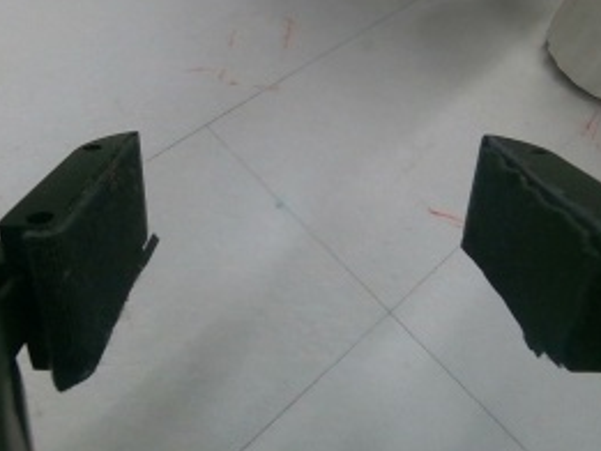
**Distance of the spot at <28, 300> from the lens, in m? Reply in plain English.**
The distance between the lens and the spot at <28, 300> is 0.075 m.

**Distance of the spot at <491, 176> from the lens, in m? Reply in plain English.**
The distance between the lens and the spot at <491, 176> is 0.105 m.

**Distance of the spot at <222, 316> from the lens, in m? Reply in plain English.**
The distance between the lens and the spot at <222, 316> is 0.149 m.

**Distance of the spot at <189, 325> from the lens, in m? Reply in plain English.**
The distance between the lens and the spot at <189, 325> is 0.147 m.

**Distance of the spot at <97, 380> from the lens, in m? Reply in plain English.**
The distance between the lens and the spot at <97, 380> is 0.136 m.

